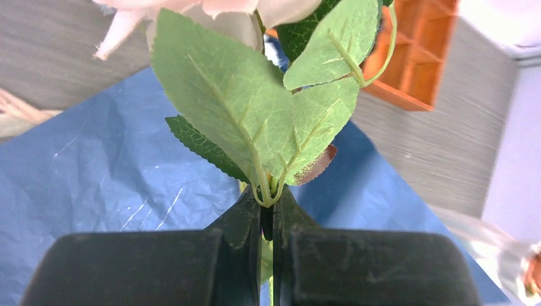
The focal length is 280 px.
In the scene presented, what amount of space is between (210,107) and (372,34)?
5.7 cm

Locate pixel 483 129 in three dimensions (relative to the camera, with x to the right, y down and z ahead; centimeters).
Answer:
(50.7, -6.0, 64.9)

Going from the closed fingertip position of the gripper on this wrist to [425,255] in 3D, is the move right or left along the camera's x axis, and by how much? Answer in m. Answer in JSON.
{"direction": "right", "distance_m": 0.021}

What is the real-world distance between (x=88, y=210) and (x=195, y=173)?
0.403ft

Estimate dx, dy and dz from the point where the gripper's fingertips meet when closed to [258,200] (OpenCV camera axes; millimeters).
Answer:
(-3, 1, -37)

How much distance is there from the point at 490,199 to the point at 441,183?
21.6 cm

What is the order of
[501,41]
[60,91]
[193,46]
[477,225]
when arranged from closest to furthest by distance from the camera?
[193,46], [60,91], [477,225], [501,41]

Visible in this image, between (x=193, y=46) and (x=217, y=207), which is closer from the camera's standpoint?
(x=193, y=46)

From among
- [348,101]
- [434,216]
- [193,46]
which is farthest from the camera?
[434,216]

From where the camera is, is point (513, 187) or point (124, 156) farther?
point (513, 187)

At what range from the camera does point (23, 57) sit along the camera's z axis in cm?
27.2

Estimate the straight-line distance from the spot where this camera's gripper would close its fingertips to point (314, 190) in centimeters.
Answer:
25.3

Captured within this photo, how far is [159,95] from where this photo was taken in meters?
0.322

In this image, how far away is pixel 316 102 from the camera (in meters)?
0.096

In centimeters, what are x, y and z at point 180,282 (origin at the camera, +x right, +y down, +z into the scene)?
(-1.0, 1.4, 3.1)

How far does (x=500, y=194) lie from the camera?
684 mm

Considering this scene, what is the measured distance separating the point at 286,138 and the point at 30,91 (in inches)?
12.33

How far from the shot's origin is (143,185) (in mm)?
327

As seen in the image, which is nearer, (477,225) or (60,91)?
(60,91)

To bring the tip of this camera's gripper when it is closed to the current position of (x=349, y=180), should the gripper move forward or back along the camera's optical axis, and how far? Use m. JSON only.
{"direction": "forward", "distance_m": 0.185}

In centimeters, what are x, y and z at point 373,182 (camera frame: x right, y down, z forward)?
(11.9, 3.1, 31.8)

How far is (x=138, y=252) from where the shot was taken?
0.033m

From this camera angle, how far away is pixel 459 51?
57.8 cm

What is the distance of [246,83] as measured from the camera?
83mm

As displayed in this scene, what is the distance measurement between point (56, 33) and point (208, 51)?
305 mm

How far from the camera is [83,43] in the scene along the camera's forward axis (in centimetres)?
29.2

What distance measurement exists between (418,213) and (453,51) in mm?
433
